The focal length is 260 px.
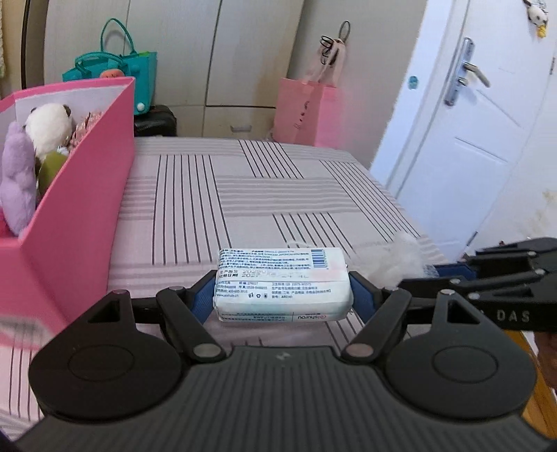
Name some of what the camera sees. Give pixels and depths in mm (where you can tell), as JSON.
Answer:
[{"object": "white plush", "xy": [49, 127]}, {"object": "striped bedspread", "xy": [265, 195], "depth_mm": 312}, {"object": "purple plush", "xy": [17, 181]}]

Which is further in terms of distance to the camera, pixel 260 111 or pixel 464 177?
pixel 260 111

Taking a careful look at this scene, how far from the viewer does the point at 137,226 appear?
0.727 feet

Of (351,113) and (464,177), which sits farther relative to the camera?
(464,177)

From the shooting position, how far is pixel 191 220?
0.248 metres

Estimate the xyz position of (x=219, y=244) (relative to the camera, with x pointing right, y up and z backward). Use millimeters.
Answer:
(-56, -28, -232)

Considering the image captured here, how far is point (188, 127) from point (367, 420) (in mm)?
1146

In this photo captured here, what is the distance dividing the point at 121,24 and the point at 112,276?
0.917 meters

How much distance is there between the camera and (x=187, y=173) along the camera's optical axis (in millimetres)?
312

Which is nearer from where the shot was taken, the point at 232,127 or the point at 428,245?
the point at 428,245

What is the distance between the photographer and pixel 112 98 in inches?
10.03

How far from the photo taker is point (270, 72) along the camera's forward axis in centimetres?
101.4

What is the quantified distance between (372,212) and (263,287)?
9.73 inches

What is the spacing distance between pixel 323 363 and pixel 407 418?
0.025m

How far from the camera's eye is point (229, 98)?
3.339ft

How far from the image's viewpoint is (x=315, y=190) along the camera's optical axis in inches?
13.69

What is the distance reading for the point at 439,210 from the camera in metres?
0.883

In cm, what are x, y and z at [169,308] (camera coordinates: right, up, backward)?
(-3.9, -3.3, -8.2)
